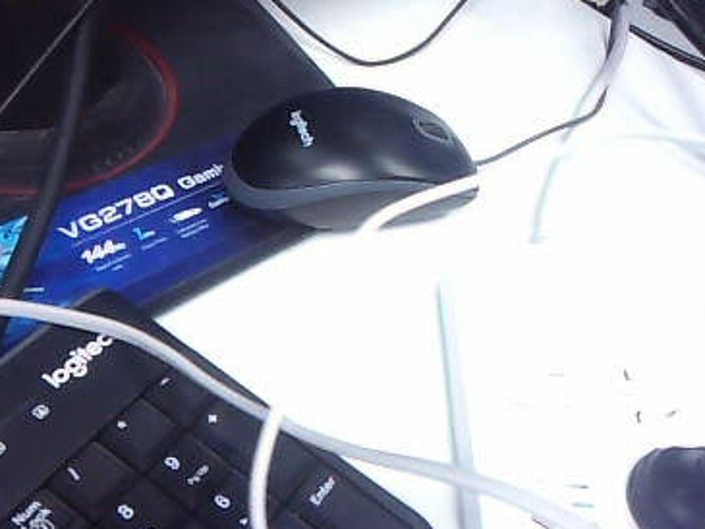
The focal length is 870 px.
The point at <543, 323> lies at roughly 320 millimeters from the camera.
The camera is separated from the point at <217, 528> by 260 millimeters.
By my estimate, the point at <70, 8> is 355 millimeters from the camera.
Seen from the camera, the point at <97, 468> lies at a depth of 266 millimeters.
Relative to the camera, the point at <333, 186> sits at a depth of 342 millimeters.
The direct distance between the point at <217, 528> and the point at <333, 186> works out to 138 millimeters.
